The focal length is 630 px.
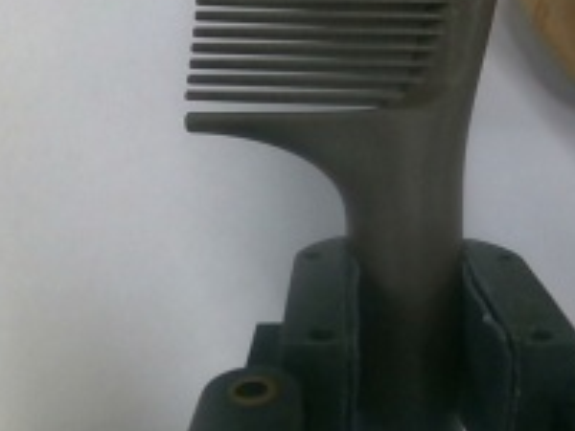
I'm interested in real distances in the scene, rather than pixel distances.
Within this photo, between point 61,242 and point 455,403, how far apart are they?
0.452 feet

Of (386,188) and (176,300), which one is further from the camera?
(176,300)

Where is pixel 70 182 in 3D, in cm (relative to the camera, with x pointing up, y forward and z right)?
(1.0, 19.8, -6.5)

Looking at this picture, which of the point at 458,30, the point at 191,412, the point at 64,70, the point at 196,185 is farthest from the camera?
the point at 64,70

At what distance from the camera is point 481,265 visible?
0.088 meters

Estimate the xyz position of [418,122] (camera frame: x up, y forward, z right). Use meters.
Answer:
(0.012, 0.081, 0.017)

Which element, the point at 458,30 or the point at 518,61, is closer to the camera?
the point at 458,30

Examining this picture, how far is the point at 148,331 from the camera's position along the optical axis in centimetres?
17.1

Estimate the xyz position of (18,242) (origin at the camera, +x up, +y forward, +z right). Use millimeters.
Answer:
(-8, 192, -78)

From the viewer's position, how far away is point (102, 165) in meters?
0.199

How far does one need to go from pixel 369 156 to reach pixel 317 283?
0.018m

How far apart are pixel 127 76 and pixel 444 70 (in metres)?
0.154

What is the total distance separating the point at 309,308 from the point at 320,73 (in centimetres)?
3.1

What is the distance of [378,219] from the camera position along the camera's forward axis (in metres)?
0.084

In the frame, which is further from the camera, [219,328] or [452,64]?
[219,328]

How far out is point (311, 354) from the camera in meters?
0.072

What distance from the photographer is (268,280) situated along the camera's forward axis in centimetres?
17.2

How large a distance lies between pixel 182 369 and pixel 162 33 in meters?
0.118

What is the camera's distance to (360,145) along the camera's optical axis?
3.23 inches

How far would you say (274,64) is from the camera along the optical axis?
8.6 centimetres

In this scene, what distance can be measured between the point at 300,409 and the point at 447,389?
30mm

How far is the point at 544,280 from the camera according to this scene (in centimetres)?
15.8

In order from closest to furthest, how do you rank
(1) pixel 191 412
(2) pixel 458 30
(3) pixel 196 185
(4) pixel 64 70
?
(2) pixel 458 30
(1) pixel 191 412
(3) pixel 196 185
(4) pixel 64 70
